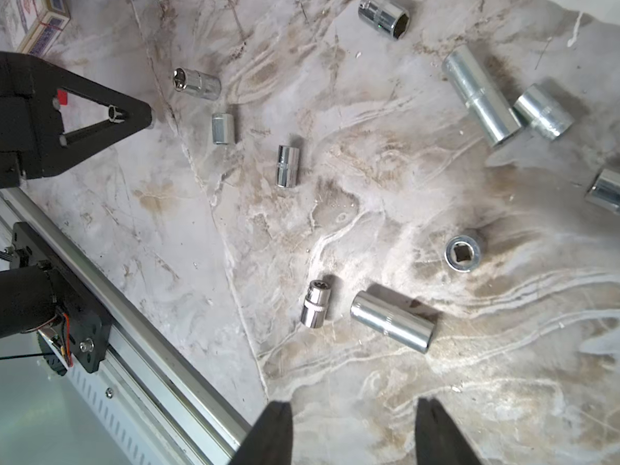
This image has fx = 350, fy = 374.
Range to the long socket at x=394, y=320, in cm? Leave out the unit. 19.3
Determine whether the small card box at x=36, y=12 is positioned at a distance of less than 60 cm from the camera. yes
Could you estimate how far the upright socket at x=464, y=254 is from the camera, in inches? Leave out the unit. 6.3
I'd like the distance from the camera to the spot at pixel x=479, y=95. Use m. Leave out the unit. 0.153
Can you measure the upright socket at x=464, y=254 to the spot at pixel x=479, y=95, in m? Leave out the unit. 0.070
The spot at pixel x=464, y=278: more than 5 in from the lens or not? yes
